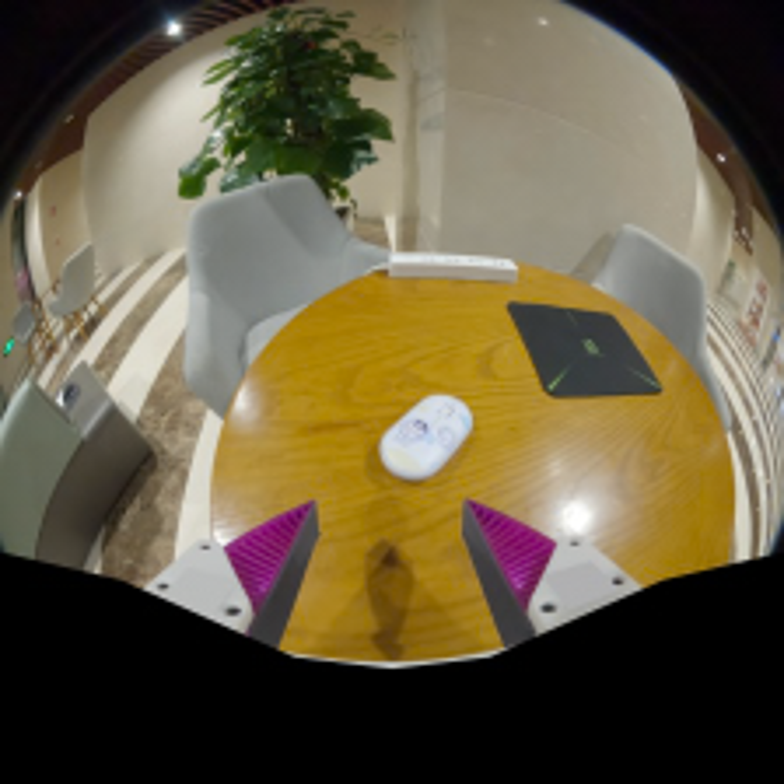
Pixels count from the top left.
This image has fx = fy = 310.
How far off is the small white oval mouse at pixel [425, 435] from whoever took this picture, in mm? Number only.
271

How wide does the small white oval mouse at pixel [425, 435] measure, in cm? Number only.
5.1

